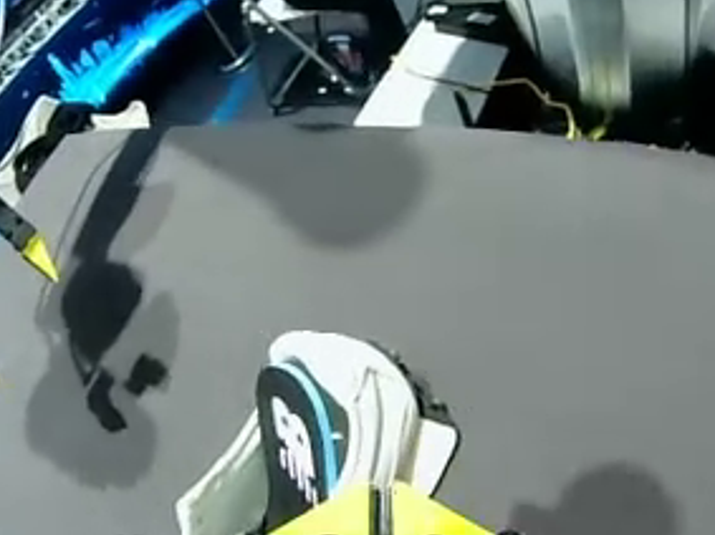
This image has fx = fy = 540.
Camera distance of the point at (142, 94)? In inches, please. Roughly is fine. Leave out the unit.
97
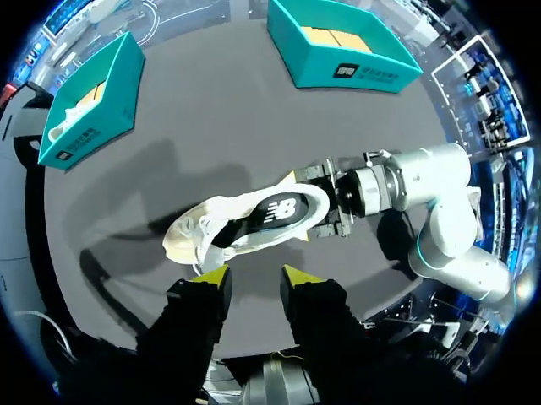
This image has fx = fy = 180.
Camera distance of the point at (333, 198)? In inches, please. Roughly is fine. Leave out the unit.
11
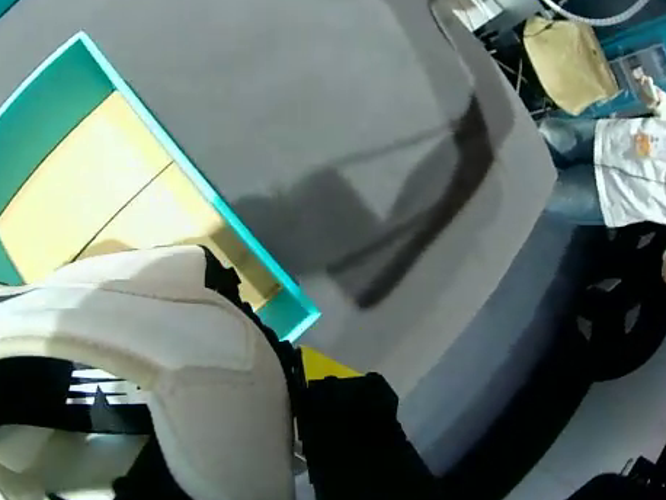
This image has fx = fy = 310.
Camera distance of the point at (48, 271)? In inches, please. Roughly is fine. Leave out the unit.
11
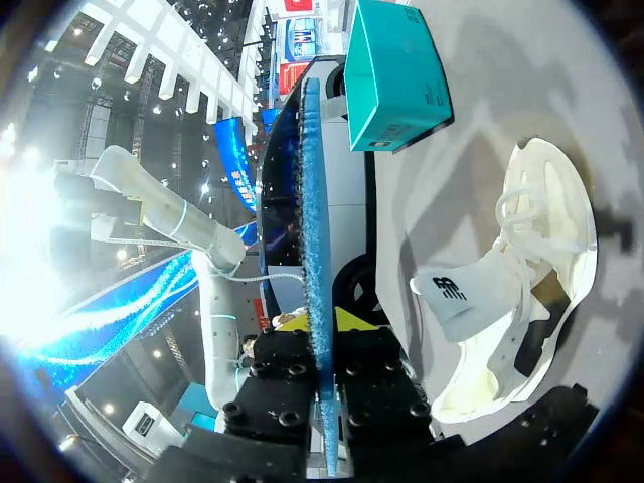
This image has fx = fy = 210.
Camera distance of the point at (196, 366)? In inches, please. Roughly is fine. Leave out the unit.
190
